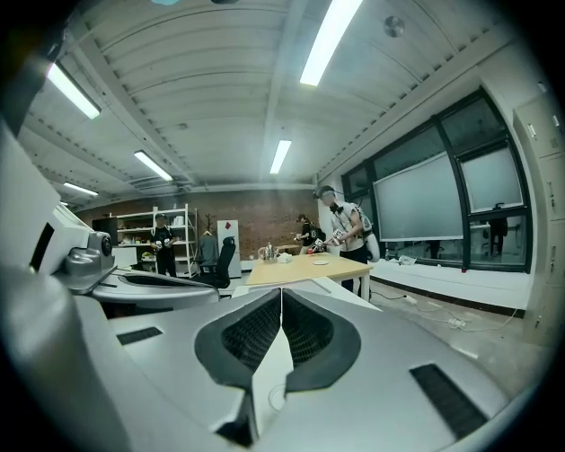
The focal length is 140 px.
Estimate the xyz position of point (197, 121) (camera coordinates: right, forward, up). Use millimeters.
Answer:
(-1310, 1547, 1587)

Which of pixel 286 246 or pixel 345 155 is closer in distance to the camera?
pixel 345 155

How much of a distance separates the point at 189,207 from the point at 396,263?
16.868 feet

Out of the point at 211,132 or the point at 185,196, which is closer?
the point at 211,132

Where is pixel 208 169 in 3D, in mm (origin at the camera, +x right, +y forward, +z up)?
(-1895, 3073, 1448)

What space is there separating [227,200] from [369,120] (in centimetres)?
387.8

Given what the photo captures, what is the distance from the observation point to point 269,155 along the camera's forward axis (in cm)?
285.5

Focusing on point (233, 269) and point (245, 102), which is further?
point (233, 269)

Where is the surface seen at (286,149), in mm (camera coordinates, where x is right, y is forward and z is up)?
(76, 2105, 1294)

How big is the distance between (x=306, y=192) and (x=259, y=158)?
1974 millimetres

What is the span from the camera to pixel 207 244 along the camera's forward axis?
3.118 meters

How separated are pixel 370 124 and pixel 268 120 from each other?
179.8 cm

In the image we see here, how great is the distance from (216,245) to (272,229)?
1.623 m

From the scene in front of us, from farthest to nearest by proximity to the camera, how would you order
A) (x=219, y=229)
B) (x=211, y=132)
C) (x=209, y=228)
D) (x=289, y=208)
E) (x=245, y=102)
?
(x=289, y=208) > (x=209, y=228) > (x=219, y=229) > (x=211, y=132) > (x=245, y=102)

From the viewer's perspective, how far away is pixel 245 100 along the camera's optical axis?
1355 mm

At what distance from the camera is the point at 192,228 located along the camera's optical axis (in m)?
3.333

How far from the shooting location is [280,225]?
4.056 metres

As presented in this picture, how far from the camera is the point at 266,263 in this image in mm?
1456

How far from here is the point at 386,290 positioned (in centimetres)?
183.5

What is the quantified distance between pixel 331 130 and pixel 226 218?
11.086 ft

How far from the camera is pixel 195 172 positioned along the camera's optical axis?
9.650ft

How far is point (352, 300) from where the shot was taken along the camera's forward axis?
1.648ft

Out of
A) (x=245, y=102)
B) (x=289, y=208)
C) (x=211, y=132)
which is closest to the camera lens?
(x=245, y=102)
